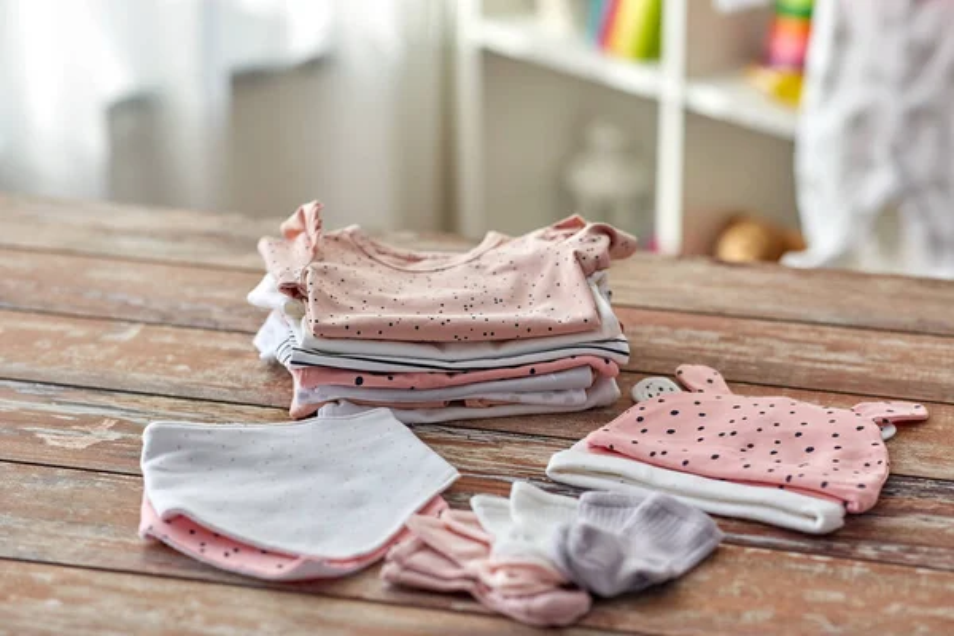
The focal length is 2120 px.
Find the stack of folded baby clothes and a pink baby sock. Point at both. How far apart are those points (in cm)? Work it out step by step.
Stack of folded baby clothes: pixel (442, 321), depth ≈ 119.6 cm
Pink baby sock: pixel (477, 573), depth ≈ 104.3 cm
Gap across the image ≈ 12.5 cm
Depth gap = 119.6 - 104.3 = 15.3 cm
Straight-line distance = sqrt(gap across the image^2 + depth gap^2) = sqrt(12.5^2 + 15.3^2) = 19.8 cm
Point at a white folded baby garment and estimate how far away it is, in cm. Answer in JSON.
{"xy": [439, 366], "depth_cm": 119.4}
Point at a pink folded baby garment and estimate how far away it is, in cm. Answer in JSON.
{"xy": [741, 452], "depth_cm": 114.6}
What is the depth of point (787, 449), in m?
1.147
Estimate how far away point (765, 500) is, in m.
1.104
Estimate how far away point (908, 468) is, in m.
1.156
